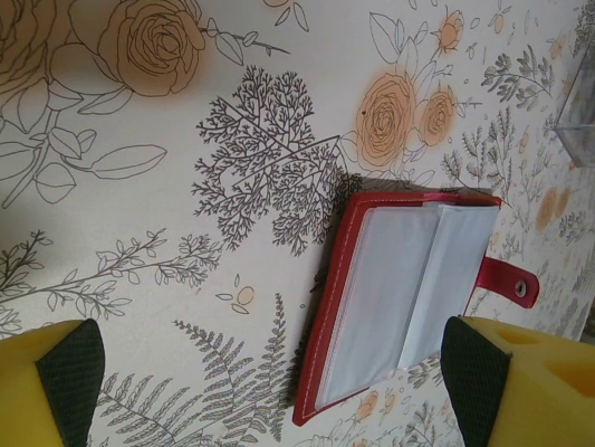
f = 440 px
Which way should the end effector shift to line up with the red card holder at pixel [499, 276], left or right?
Right.
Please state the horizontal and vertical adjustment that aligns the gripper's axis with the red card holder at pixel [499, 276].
Shift 146 mm right and 101 mm down.
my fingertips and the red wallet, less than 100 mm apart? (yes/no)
No.
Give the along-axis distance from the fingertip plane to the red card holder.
That'd be 149 mm.
